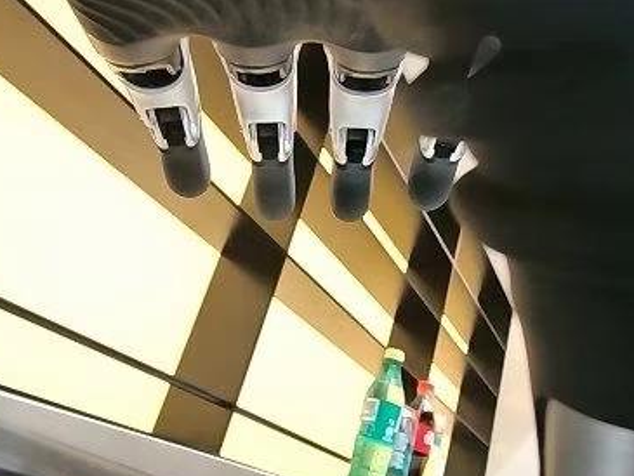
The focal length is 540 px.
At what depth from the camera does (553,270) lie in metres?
0.064

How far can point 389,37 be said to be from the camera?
0.074 meters

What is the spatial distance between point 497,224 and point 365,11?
0.108ft

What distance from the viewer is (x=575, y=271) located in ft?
0.204

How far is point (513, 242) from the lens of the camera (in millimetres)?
66

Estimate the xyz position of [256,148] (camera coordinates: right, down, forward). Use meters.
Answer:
(-0.020, -0.029, 0.184)

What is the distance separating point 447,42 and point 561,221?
2.3 cm

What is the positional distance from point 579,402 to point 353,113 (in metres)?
0.126

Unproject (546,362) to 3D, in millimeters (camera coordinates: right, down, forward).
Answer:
(29, 16, 69)

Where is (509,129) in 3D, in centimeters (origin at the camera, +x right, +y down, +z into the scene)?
(2.0, -1.1, 6.1)

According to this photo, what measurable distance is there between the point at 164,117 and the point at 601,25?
0.123 m

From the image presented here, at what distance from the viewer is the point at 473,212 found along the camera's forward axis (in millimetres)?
70

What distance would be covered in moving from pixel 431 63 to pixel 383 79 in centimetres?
9.5

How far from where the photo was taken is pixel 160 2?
0.087m

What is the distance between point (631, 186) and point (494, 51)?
0.019 metres

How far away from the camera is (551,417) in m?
0.071

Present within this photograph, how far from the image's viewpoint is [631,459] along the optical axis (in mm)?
65

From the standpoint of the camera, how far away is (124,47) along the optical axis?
0.102 meters
